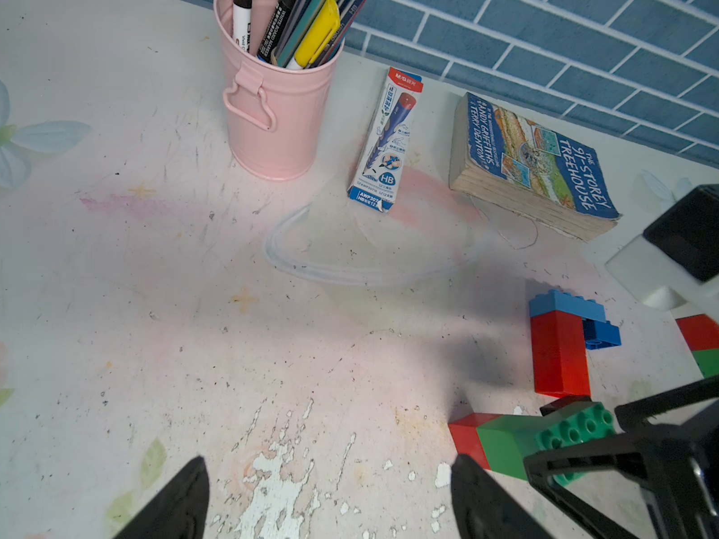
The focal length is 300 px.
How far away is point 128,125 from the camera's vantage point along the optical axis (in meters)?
0.294

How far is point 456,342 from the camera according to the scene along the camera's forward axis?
0.320 meters

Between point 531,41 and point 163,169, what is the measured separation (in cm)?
49.3

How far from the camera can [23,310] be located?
0.700 ft

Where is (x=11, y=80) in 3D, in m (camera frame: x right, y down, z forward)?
(-0.341, -0.174, 0.274)

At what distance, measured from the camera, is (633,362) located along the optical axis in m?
0.387

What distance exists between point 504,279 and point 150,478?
1.264 feet

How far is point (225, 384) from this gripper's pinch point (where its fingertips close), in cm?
18.4

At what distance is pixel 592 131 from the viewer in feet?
1.757

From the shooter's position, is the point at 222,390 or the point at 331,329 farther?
the point at 331,329

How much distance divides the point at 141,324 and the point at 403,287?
0.807ft

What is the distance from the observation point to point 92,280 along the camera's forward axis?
0.236m

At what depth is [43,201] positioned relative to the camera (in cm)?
24.6

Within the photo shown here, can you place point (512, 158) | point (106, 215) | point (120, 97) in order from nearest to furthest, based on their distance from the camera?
point (106, 215)
point (120, 97)
point (512, 158)

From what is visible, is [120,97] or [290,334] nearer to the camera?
[290,334]

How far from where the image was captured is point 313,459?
0.241 metres

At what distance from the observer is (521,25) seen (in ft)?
1.430

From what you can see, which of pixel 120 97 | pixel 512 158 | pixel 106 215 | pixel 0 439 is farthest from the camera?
pixel 512 158

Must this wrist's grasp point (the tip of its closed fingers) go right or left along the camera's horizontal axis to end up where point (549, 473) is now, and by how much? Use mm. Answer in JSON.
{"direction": "right", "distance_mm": 115}

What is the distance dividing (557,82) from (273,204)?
0.472m

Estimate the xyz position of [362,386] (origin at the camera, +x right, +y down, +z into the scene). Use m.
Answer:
(0.002, 0.101, 0.274)

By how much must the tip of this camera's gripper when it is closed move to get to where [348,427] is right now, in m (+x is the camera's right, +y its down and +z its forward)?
(-0.001, 0.074, 0.167)

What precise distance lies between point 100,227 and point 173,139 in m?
0.110

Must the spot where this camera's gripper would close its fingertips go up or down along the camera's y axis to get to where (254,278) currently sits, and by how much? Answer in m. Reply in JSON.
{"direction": "up", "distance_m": 0.047}

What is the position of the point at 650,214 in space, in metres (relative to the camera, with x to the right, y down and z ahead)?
(0.426, -0.074, 0.499)

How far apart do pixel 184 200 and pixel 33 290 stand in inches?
5.45

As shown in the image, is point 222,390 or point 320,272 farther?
point 320,272
